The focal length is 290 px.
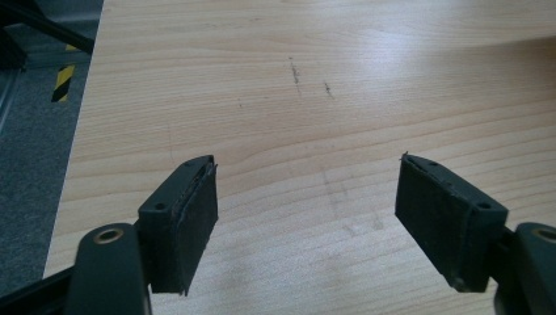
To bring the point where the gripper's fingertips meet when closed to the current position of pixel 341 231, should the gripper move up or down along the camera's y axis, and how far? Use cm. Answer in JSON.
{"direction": "down", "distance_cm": 3.6}

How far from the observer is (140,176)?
172mm

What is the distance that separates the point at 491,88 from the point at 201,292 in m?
0.279

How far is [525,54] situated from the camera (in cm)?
27.5

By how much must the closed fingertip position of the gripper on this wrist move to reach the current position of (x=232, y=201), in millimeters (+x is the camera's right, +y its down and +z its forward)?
(-37, 19, 57)

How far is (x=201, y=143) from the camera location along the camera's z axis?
193mm

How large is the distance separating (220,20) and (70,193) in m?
0.208

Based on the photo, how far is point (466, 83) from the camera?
0.250 meters

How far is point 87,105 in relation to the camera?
7.86 inches

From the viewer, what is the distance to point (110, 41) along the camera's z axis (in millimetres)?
247

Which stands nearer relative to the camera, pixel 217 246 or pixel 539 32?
pixel 217 246

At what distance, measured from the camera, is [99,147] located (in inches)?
7.08

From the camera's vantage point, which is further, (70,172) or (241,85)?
(241,85)

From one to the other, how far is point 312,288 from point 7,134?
110.6cm

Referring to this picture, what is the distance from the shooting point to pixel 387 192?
186 mm

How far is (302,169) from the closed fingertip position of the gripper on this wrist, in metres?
0.076

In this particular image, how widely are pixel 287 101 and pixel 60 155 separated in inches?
34.70

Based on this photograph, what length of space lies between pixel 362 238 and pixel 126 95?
193mm

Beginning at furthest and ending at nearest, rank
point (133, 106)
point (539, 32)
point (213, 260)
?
point (539, 32), point (133, 106), point (213, 260)

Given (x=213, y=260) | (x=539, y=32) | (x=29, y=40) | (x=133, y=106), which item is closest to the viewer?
(x=213, y=260)

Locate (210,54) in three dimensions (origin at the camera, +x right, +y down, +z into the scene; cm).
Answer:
(-6.0, -9.1, 25.0)

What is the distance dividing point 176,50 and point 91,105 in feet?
0.284

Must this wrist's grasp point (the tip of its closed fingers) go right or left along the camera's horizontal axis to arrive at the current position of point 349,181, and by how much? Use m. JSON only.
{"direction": "right", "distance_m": 0.037}

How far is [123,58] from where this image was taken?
236 millimetres

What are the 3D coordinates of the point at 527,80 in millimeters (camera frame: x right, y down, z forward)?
(225, -69, 254)

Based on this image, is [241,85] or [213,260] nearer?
[213,260]

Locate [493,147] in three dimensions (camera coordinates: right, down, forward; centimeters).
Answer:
(16.2, -0.8, 21.3)
